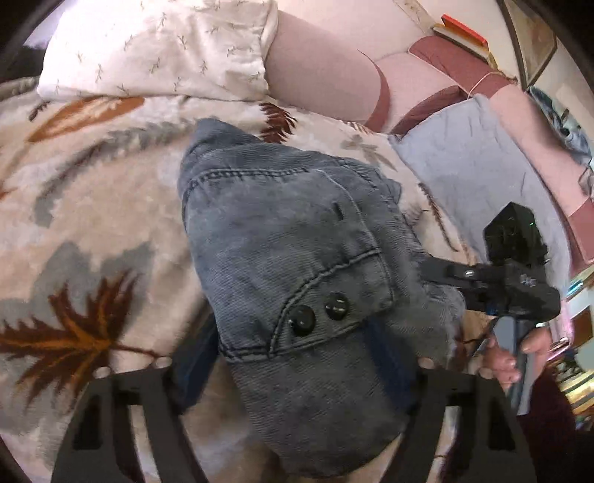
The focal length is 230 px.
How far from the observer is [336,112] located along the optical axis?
1.520ft

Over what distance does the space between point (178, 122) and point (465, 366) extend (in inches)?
17.90

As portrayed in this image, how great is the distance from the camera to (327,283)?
4.02 inches

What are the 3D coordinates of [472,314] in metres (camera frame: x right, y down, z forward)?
(0.290, 0.095, 0.276)

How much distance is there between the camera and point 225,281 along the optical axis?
0.094 meters

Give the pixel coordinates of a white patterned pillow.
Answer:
(160,44)

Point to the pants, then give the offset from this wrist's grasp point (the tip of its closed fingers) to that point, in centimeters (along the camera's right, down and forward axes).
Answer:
(290,268), offset (-0.1, -2.9, -3.2)

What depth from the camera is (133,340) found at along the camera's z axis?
9.0 cm

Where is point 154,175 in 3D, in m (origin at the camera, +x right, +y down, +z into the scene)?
(-0.110, -0.063, 0.148)

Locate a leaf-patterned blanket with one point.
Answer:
(85,207)

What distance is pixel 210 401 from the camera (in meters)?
0.090

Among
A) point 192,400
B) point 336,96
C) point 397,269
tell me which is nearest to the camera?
point 192,400

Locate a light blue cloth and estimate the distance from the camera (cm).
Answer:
[475, 167], 42.1 cm

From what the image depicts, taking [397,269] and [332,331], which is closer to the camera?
[332,331]

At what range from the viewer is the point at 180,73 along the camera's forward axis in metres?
0.202

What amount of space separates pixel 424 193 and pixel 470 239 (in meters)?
0.174

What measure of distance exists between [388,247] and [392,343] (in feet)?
0.198

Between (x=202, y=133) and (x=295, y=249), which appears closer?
(x=295, y=249)

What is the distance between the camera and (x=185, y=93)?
22.9 centimetres

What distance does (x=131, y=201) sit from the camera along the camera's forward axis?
128mm

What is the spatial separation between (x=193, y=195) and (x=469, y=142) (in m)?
0.669
